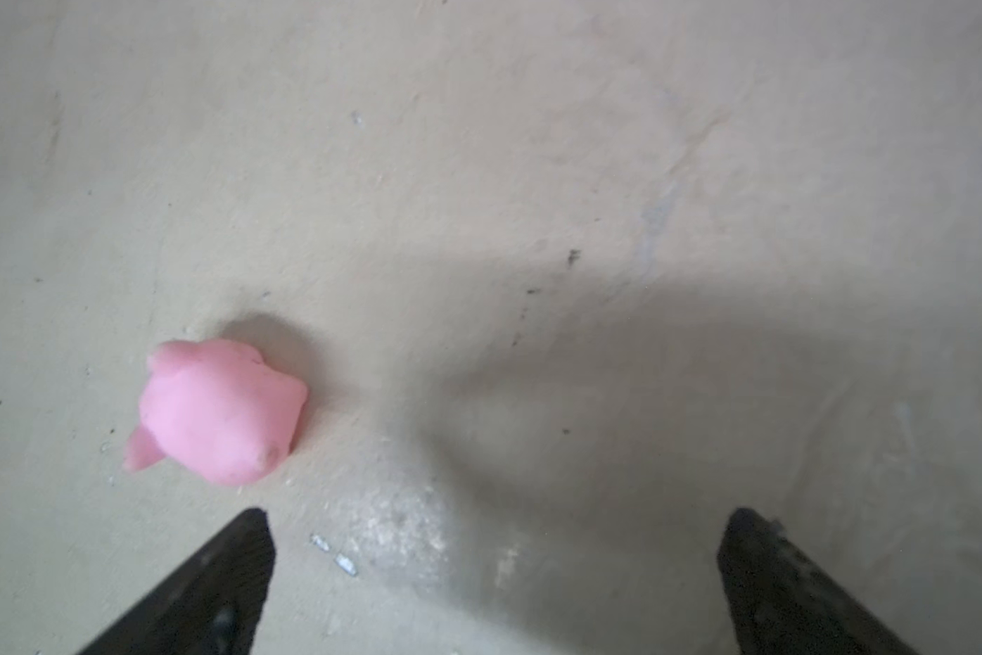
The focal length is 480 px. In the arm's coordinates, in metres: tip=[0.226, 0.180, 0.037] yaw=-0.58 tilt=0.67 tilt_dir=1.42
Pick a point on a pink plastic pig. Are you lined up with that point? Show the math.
Pink plastic pig: pixel (221, 408)
Going straight down, the gripper lands at: (524, 502)
Error right in the picture ~ -0.073 m
Error up in the picture ~ 0.022 m
Picture right, in the arm's axes = (cos(yaw), sin(yaw)) = (cos(-0.58), sin(-0.58)) = (0.836, -0.548)
Picture up, in the arm's axes = (-sin(yaw), cos(yaw)) = (0.548, 0.836)
Move = error right * picture right + error up * picture up = -0.073 * (0.836, -0.548) + 0.022 * (0.548, 0.836) = (-0.049, 0.058) m
Target = tip + move = (0.226, 0.180) + (-0.049, 0.058) = (0.177, 0.238) m
Distance to move = sqrt((-0.049)**2 + 0.058**2) = 0.076 m
Lined up (within 0.02 m)? 0.076 >= 0.02, so no
